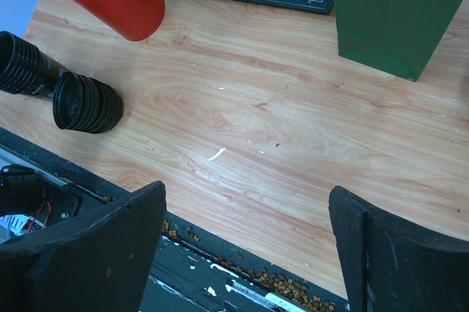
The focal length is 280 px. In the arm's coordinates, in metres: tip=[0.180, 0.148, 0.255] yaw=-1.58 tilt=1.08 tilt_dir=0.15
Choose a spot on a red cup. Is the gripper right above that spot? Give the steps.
Red cup: at (133, 16)
Where the gripper would land: (305, 198)
Gap right in the image ≈ -0.269 m
Gap up in the image ≈ 0.301 m
Image right, in the arm's axes = (cos(yaw), sin(yaw)) = (cos(-1.58), sin(-1.58)) = (-0.009, -1.000)
Image up, in the arm's axes = (-sin(yaw), cos(yaw)) = (1.000, -0.009)
Move = gap right × image right + gap up × image up = -0.269 × (-0.009, -1.000) + 0.301 × (1.000, -0.009) = (0.303, 0.266) m
New position = tip + move = (0.180, 0.148) + (0.303, 0.266) = (0.483, 0.414) m
Distance to move = √(0.303² + 0.266²) = 0.403 m
Lined up (within 0.02 m)? 0.403 ≥ 0.02, so no
